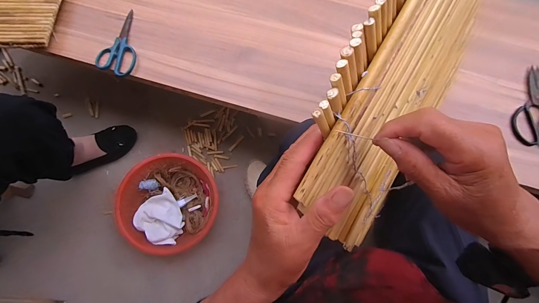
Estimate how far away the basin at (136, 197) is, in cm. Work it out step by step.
Edges: (114, 202), (219, 202)
Actual span ≈ 30.0 cm
Span in the image = 219 − 114 = 105 px
Focal length ≈ 270 px
Depth = focal length × actual span ÷ span in the image = 270 × 30.0 ÷ 105 = 77.1 cm
